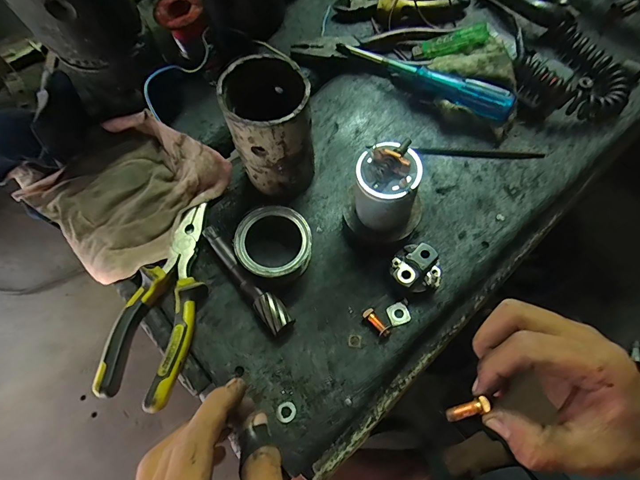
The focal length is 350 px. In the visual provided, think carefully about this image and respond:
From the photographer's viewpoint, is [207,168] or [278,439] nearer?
[278,439]

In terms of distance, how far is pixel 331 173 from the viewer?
1.199 ft

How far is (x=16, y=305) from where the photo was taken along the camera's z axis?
1309mm

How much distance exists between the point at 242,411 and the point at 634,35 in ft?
1.977

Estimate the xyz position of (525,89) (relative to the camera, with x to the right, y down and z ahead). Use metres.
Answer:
(0.216, -0.156, 0.360)

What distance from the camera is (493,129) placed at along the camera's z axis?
14.11 inches

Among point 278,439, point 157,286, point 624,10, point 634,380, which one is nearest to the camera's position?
point 634,380

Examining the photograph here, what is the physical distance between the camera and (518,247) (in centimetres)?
33.5

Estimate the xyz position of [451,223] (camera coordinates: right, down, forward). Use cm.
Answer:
(12.8, -1.5, 33.2)

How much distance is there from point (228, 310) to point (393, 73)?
0.990 ft

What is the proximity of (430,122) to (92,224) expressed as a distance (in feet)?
1.151

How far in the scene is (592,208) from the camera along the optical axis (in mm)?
1423

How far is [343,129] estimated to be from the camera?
1.262 ft

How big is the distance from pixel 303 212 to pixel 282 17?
262mm

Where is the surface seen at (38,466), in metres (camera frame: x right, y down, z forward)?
(-0.834, 0.677, 1.062)

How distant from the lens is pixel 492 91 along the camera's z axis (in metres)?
0.345

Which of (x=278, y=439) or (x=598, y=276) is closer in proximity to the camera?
(x=278, y=439)

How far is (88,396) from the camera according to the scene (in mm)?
1118

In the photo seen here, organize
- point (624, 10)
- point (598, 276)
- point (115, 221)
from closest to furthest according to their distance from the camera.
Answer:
1. point (115, 221)
2. point (624, 10)
3. point (598, 276)

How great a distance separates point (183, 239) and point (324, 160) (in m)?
0.159

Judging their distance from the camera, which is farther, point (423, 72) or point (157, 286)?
point (423, 72)

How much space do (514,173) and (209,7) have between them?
0.383 m

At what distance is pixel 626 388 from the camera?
18.1 cm
